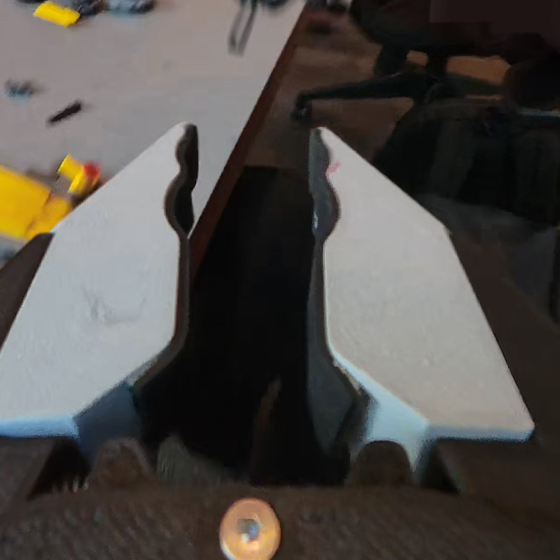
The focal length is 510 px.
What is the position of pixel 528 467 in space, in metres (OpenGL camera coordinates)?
(0.029, -0.021, -0.066)

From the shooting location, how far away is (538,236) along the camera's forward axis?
0.37m

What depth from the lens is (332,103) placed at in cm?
147.9

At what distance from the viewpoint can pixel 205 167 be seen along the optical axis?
10.26 inches

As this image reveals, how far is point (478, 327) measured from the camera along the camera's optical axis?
81 mm

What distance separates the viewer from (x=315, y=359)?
0.08 m

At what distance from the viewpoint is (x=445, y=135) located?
29.60 inches

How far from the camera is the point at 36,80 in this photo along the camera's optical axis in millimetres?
296

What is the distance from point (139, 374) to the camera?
0.07m

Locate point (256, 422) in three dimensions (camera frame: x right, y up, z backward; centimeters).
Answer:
(-1.3, -6.8, -27.9)

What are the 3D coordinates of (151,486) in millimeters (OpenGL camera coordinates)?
(-15, -22, -62)

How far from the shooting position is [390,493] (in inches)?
2.33
